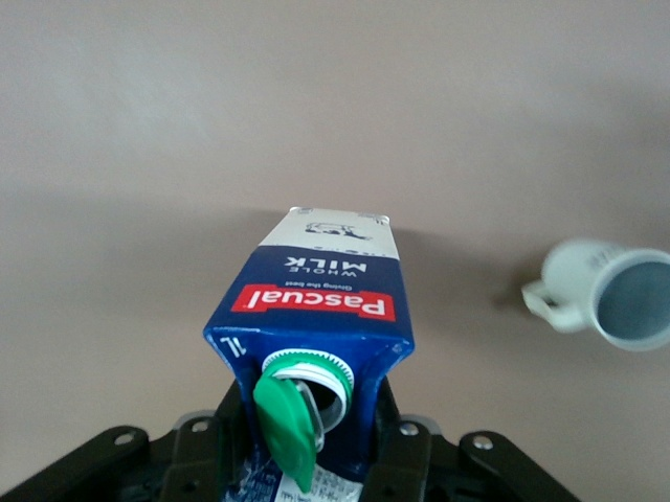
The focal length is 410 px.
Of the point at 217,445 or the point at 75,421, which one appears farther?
the point at 75,421

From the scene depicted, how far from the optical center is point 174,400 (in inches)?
18.46

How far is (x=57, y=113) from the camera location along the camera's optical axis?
409 mm

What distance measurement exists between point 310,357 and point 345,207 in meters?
0.32

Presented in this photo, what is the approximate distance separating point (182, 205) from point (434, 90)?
11.13 inches

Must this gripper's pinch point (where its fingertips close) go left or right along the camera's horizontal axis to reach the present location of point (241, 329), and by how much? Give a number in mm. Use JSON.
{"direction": "left", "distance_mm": 18}

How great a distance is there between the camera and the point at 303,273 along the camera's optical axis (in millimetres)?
156

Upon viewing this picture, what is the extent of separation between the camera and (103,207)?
0.43 meters

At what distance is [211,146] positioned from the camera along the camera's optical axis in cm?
41.3

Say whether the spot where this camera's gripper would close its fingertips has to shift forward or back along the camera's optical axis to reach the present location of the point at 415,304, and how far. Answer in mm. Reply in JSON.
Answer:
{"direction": "forward", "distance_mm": 276}

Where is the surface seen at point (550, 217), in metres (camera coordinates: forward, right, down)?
(0.420, 0.220, -0.040)

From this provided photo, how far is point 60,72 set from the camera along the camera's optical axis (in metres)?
0.40

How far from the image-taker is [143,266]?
43.8 cm

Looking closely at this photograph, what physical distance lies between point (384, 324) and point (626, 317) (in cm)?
36.2

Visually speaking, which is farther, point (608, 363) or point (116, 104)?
point (608, 363)

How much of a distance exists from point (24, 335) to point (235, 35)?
15.91 inches

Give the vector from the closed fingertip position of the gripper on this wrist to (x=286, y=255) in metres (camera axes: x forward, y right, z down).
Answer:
(0.008, -0.012, -0.062)

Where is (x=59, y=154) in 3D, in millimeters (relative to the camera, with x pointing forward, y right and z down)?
(417, -289, -105)

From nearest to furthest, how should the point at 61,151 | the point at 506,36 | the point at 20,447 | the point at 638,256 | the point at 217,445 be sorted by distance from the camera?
the point at 217,445 < the point at 638,256 < the point at 506,36 < the point at 61,151 < the point at 20,447

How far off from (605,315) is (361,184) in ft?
0.90

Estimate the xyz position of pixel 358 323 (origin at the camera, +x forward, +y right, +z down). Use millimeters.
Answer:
(122, 6, 21)

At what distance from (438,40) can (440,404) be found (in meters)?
0.39

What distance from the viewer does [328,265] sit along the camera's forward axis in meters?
0.17

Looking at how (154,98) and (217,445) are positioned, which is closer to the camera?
(217,445)

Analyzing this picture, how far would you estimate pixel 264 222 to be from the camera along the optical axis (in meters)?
0.43

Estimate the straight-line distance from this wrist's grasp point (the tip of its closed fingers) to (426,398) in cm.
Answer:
33.4

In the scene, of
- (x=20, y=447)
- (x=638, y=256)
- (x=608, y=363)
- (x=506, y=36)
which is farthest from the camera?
(x=20, y=447)
